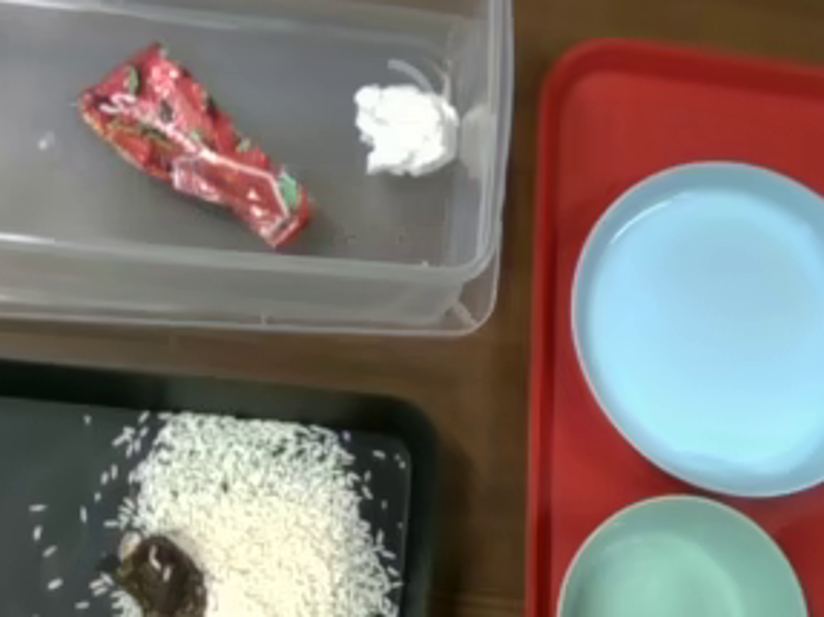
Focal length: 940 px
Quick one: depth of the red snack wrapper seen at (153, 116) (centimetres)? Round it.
47 centimetres, roughly.
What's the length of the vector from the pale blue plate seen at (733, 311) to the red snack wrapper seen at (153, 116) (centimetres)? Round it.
Somewhere around 32 centimetres.
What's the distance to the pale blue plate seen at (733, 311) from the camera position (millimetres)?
Roughly 512 millimetres from the viewpoint.
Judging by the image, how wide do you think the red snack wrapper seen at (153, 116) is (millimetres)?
That'd be about 43 millimetres.
